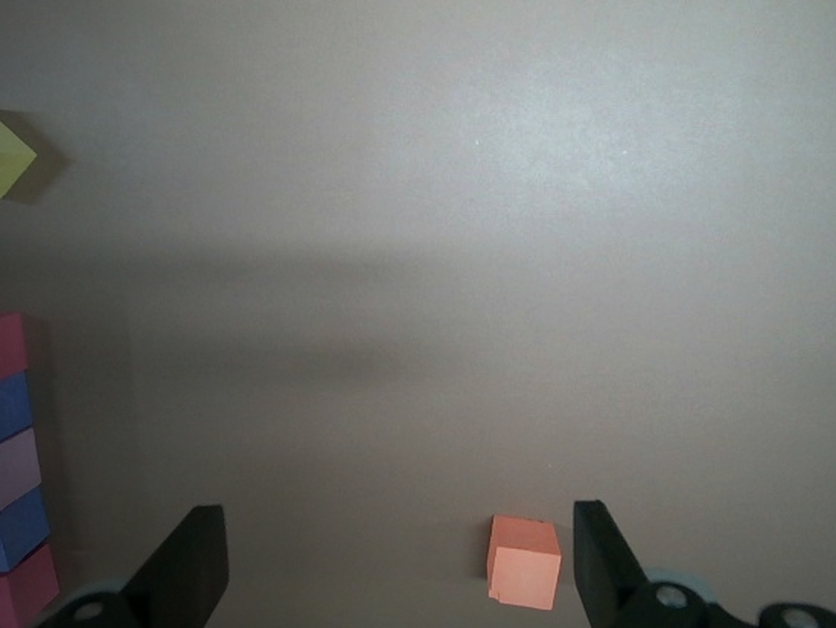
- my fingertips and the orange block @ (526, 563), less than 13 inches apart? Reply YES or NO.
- NO
